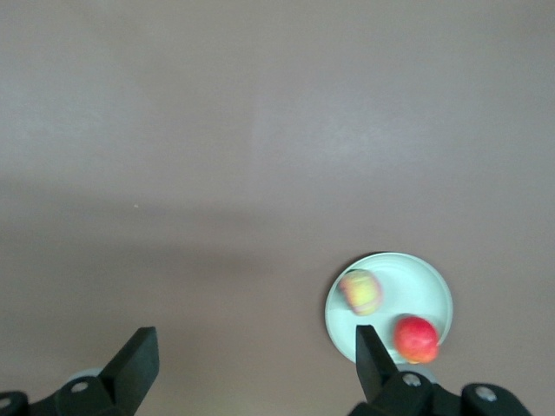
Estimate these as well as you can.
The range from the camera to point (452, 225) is 60.1cm.
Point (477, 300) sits 61.5cm from the camera.
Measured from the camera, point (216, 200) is 61.8cm away.
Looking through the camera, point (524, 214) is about 59.1cm away.
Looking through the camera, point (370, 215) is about 60.7cm away.
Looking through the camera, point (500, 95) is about 57.0cm away.
